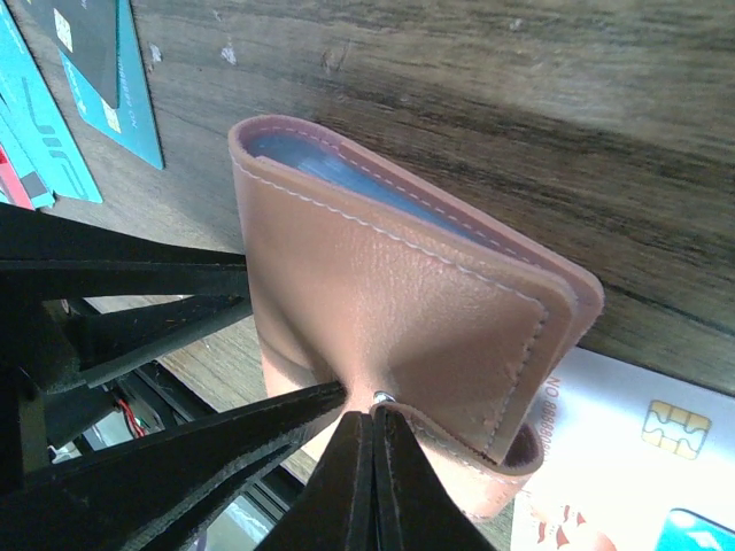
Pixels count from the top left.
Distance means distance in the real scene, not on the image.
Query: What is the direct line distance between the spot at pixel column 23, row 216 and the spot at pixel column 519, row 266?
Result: 10.2 cm
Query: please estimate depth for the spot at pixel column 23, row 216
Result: 9.6 cm
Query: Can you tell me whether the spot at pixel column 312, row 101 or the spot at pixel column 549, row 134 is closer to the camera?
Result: The spot at pixel column 549, row 134
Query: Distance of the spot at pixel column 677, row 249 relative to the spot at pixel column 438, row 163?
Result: 4.0 cm
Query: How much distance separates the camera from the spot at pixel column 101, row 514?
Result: 7.1 cm
